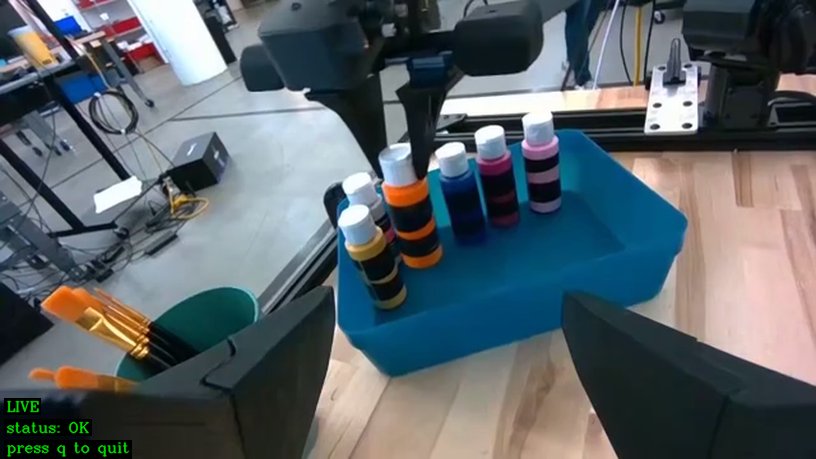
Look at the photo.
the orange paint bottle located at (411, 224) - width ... 3.1 centimeters
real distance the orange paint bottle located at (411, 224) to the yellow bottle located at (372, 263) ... 5.5 centimeters
